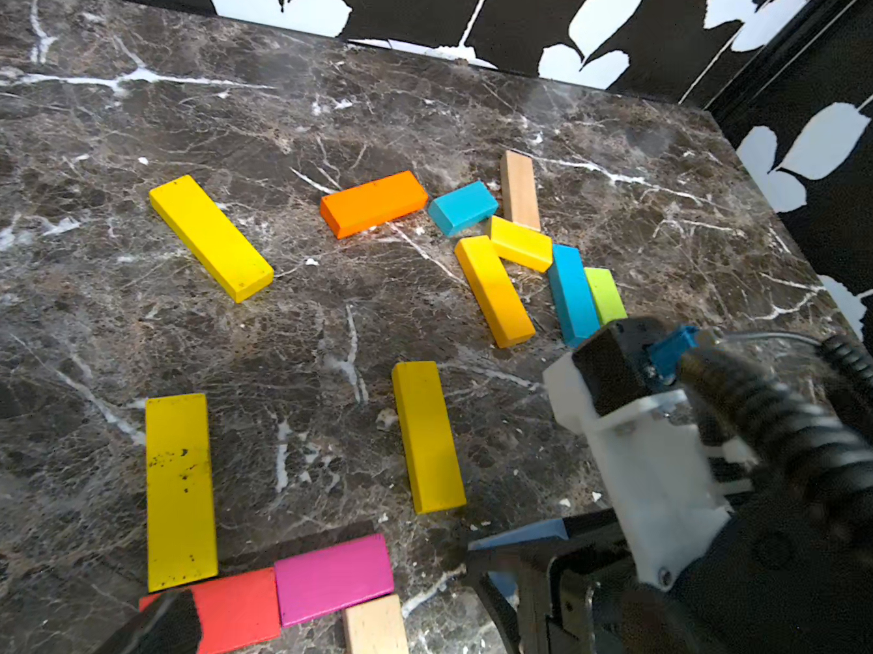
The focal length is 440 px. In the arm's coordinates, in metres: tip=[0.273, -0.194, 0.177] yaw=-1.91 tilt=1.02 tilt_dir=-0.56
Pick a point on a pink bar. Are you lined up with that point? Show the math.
Pink bar: at (324, 580)
Where the gripper would land, going straight down: (304, 612)
Offset right in the picture ≈ 0.009 m
Offset up in the picture ≈ 0.014 m
Picture right, in the arm's axes = (cos(yaw), sin(yaw)) = (cos(-1.91), sin(-1.91)) = (-0.333, -0.943)
Picture up, in the arm's axes = (-sin(yaw), cos(yaw)) = (0.943, -0.333)
Move = offset right × picture right + offset up × picture up = 0.009 × (-0.333, -0.943) + 0.014 × (0.943, -0.333) = (0.010, -0.013) m
Target = tip + move = (0.273, -0.194) + (0.010, -0.013) = (0.283, -0.207) m
Distance to move = √(0.010² + (-0.013)²) = 0.016 m
Lined up (within 0.02 m)? 0.016 < 0.02, so yes
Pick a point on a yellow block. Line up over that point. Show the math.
Yellow block: at (186, 206)
Where the gripper would land, going straight down: (304, 612)
Offset right in the picture ≈ -0.102 m
Offset up in the picture ≈ 0.221 m
Picture right, in the arm's axes = (cos(yaw), sin(yaw)) = (cos(-1.91), sin(-1.91)) = (-0.333, -0.943)
Picture up, in the arm's axes = (-sin(yaw), cos(yaw)) = (0.943, -0.333)
Move = offset right × picture right + offset up × picture up = -0.102 × (-0.333, -0.943) + 0.221 × (0.943, -0.333) = (0.242, 0.023) m
Target = tip + move = (0.273, -0.194) + (0.242, 0.023) = (0.515, -0.171) m
Distance to move = √(0.242² + 0.023²) = 0.243 m
Lined up before moving (within 0.02 m)? 0.243 ≥ 0.02, so no
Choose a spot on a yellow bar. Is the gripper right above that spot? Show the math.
Yellow bar: at (176, 425)
Where the gripper would land, going straight down: (304, 612)
Offset right in the picture ≈ -0.077 m
Offset up in the picture ≈ 0.082 m
Picture right, in the arm's axes = (cos(yaw), sin(yaw)) = (cos(-1.91), sin(-1.91)) = (-0.333, -0.943)
Picture up, in the arm's axes = (-sin(yaw), cos(yaw)) = (0.943, -0.333)
Move = offset right × picture right + offset up × picture up = -0.077 × (-0.333, -0.943) + 0.082 × (0.943, -0.333) = (0.103, 0.045) m
Target = tip + move = (0.273, -0.194) + (0.103, 0.045) = (0.376, -0.149) m
Distance to move = √(0.103² + 0.045²) = 0.112 m
Lined up (within 0.02 m)? 0.112 ≥ 0.02, so no
